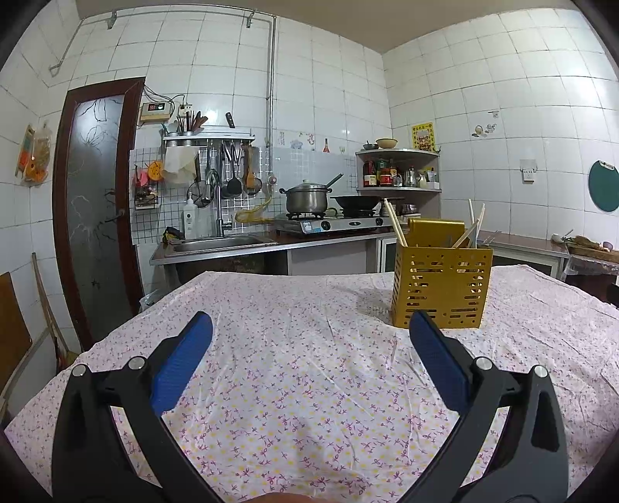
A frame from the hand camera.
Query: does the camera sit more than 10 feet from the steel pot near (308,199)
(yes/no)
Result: No
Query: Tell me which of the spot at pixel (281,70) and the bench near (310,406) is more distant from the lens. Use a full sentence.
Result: Between the spot at pixel (281,70) and the bench near (310,406), the more distant from the lens is the spot at pixel (281,70).
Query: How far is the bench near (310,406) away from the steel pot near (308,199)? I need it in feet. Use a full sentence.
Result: Going straight from the bench near (310,406) to the steel pot near (308,199) covers 4.0 feet.
